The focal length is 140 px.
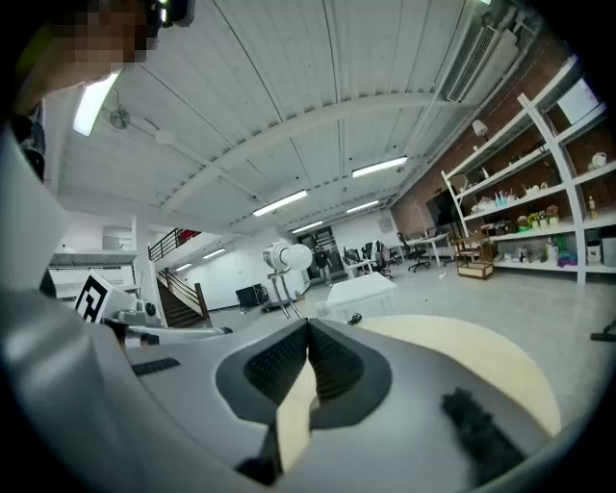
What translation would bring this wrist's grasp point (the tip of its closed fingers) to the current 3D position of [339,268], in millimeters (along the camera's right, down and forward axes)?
(1040, 664, 5071)

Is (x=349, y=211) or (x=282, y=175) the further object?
(x=349, y=211)

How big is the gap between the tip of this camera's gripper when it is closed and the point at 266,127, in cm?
222.2

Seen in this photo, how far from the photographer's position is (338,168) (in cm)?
296.5

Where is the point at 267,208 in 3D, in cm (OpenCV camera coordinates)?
(-92.3, -84.4, 289.7)

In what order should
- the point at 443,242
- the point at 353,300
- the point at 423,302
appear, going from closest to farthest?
the point at 353,300, the point at 423,302, the point at 443,242

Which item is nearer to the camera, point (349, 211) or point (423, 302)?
point (423, 302)

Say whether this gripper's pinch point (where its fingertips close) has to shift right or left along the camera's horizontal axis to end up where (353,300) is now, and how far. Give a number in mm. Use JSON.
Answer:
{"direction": "right", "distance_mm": 365}

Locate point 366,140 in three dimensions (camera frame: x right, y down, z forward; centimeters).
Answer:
(101.8, -200.5, 219.6)

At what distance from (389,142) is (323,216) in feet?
10.705

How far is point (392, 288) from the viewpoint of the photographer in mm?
1045

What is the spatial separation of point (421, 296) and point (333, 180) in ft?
10.635

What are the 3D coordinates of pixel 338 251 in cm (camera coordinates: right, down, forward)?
(101.3, 12.0, 527.7)

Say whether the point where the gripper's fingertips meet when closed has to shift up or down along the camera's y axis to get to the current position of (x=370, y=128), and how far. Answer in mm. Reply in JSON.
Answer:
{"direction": "up", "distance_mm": 2080}

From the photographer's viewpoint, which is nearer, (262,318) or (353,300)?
(353,300)

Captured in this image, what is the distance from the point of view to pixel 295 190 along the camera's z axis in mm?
3444

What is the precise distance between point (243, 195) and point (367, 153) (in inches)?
111.64

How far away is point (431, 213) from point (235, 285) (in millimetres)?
6661

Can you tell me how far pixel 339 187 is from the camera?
3.839 metres

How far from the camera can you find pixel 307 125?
145.7 centimetres

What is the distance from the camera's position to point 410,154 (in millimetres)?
2871

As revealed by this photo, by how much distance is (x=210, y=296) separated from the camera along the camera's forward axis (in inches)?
190.03

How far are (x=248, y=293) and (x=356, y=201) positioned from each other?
5099 mm

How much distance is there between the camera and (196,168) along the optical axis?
5.487 ft

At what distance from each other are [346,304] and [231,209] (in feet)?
11.242

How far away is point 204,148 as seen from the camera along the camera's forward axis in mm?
1426

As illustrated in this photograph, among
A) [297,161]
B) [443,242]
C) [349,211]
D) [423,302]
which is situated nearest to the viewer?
[423,302]
